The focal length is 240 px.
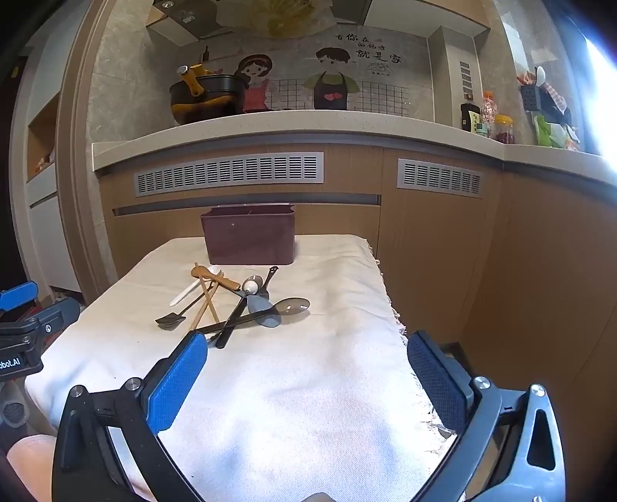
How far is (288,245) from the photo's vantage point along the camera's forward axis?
0.459 meters

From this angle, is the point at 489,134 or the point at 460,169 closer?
the point at 460,169

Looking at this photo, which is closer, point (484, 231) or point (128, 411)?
point (128, 411)

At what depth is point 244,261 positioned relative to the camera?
47.0 cm

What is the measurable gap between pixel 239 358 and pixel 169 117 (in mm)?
1300

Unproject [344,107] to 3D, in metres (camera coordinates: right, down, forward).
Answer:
(0.180, -0.742, 0.959)

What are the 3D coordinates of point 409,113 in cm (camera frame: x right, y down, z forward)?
(51.1, -74.1, 93.9)

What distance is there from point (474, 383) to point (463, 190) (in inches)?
26.74

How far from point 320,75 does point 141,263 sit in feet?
3.620

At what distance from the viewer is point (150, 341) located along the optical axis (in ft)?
0.842

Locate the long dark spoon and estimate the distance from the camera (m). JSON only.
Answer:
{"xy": [266, 311], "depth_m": 0.306}

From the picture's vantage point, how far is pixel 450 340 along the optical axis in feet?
2.560

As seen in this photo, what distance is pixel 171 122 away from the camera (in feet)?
3.177

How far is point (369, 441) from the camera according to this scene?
151 mm

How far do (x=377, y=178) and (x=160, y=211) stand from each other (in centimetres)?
64.2

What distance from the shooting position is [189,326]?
0.294 meters

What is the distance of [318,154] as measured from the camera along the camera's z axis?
21.74 inches

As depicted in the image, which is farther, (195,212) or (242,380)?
(195,212)
